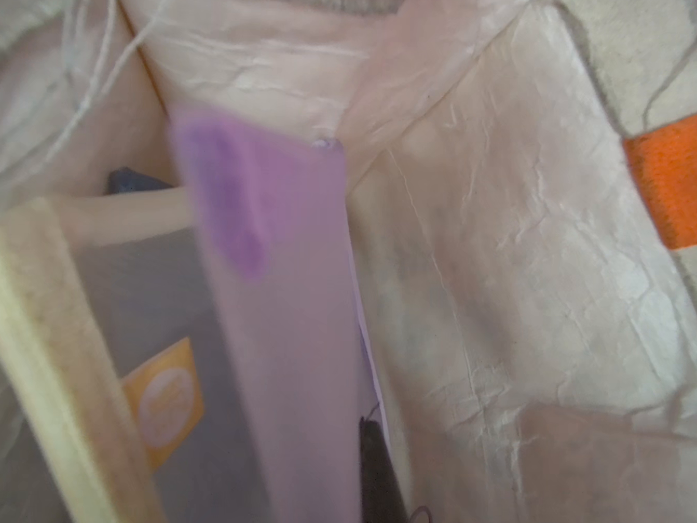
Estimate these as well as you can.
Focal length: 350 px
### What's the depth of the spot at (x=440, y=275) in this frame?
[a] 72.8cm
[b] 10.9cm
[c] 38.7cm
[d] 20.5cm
d

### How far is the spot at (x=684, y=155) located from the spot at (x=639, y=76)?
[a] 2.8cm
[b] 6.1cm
a

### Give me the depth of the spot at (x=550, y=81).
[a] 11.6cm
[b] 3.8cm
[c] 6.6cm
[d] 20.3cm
a

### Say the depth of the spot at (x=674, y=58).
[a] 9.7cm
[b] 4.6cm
a

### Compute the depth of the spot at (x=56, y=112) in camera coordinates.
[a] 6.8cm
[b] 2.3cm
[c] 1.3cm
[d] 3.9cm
a

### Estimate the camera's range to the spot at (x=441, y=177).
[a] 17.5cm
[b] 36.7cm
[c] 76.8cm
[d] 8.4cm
a

